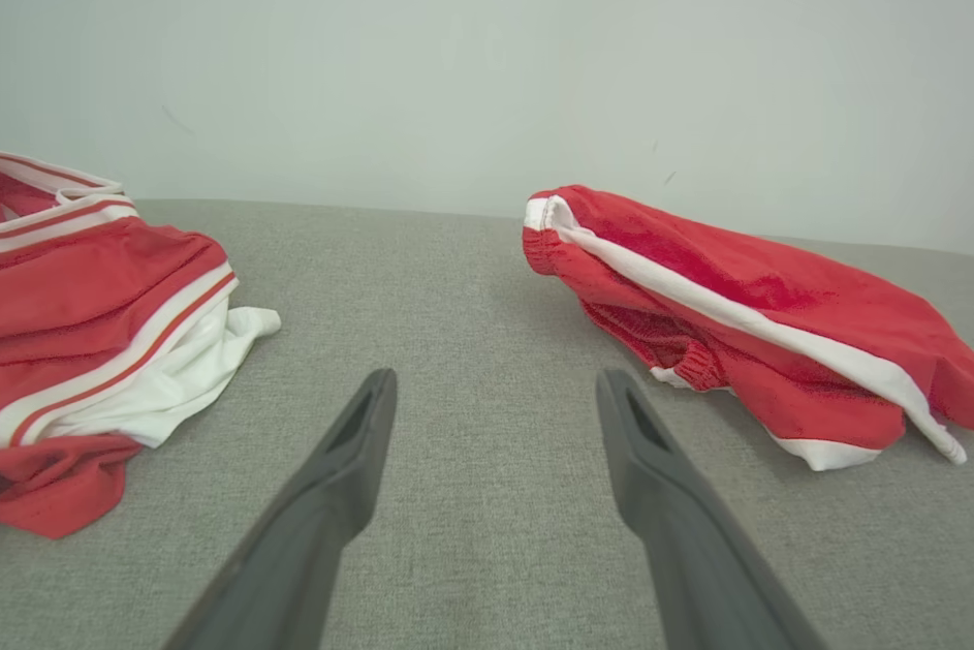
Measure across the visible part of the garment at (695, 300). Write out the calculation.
Physical size ≈ 23.9 cm
Edges: (525, 219), (933, 415)
Size in the image = √((933 - 525)² + (415 - 219)²) = 453 px
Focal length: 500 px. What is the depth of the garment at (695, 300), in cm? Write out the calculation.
Depth = focal length × physical size / size in the image = 500 × 23.9 / 453 = 26.4 cm
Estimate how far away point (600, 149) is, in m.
0.597
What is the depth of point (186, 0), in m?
0.467
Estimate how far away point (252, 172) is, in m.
0.569
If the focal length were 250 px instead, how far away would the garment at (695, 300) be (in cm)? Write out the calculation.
Depth = focal length × physical size / size in the image = 250 × 23.9 / 453 = 13.2 cm
